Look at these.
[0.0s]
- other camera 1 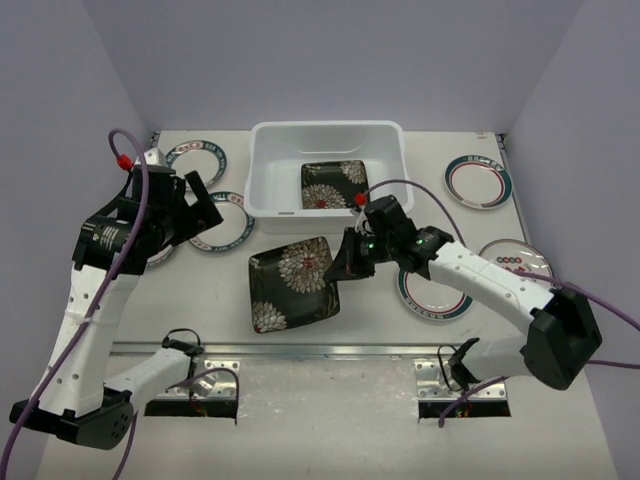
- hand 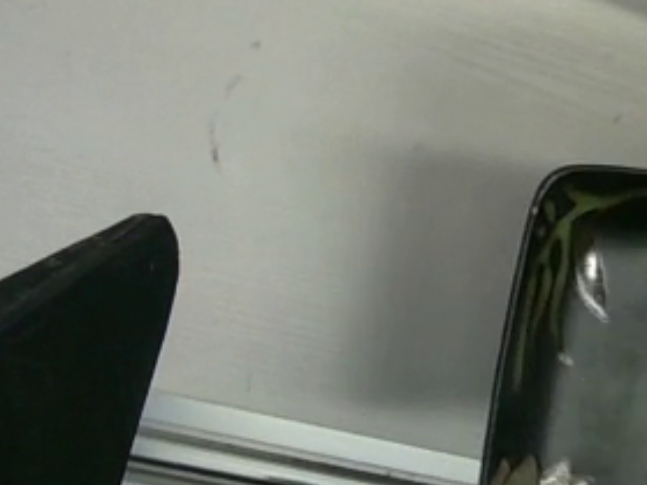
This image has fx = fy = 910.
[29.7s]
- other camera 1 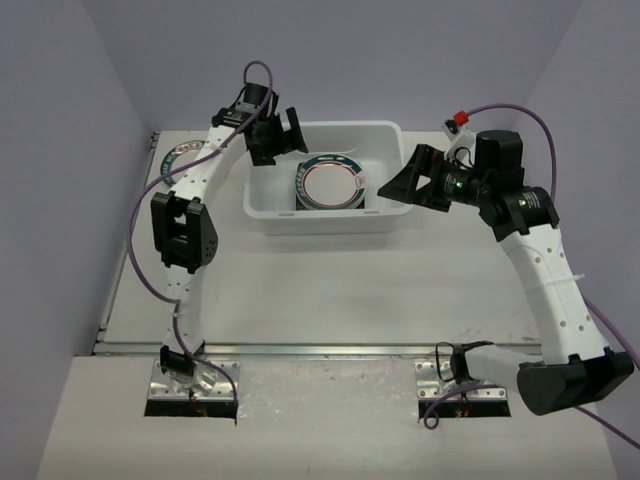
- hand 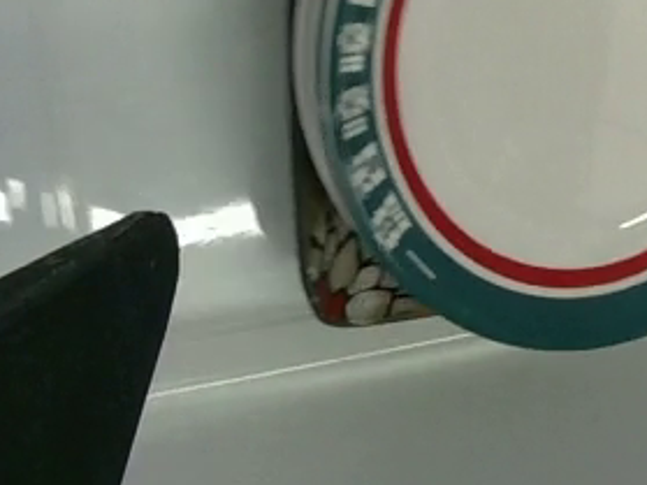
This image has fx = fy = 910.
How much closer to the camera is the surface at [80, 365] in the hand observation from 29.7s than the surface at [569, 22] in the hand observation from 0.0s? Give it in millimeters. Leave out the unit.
312
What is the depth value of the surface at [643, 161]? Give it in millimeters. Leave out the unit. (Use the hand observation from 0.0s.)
457
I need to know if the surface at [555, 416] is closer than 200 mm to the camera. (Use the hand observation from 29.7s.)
No.
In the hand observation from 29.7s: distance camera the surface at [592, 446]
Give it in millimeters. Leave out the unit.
361
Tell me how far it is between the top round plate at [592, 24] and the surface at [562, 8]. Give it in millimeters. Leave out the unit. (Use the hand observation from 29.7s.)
13
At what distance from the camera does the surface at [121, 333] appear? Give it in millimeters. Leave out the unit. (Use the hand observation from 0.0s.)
136
